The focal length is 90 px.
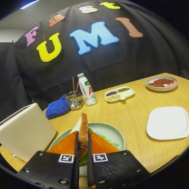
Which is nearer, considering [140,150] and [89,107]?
[140,150]

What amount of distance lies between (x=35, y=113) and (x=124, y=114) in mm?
314

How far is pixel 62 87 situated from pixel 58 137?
62.2 cm

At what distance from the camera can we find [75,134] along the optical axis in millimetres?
119

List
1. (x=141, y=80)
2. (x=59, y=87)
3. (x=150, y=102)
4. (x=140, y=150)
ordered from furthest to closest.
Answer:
1. (x=59, y=87)
2. (x=141, y=80)
3. (x=150, y=102)
4. (x=140, y=150)

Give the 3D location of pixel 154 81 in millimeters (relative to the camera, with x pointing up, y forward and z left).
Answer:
(93, 430, -373)

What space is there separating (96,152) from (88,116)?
312 millimetres

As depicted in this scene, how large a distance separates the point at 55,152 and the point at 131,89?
48.9 cm

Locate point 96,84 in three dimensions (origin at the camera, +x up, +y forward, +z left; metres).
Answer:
(0.095, 0.703, -0.015)

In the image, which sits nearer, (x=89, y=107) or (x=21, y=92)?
(x=89, y=107)

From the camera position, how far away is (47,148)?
20.3cm

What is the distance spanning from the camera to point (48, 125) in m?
0.259

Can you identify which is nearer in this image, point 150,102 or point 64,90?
point 150,102

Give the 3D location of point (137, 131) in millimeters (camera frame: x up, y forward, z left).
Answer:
(-115, 194, -124)

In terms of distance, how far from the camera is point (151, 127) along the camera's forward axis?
17.8cm

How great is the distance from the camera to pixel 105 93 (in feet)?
1.824

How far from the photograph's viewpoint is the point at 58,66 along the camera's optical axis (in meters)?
0.689

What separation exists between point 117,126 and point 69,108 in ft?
1.117

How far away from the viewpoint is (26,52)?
25.81 inches

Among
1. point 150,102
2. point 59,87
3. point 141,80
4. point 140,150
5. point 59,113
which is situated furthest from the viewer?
point 59,87

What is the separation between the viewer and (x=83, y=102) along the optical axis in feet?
1.802

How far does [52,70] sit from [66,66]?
6.04 inches

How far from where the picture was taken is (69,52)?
63.1cm
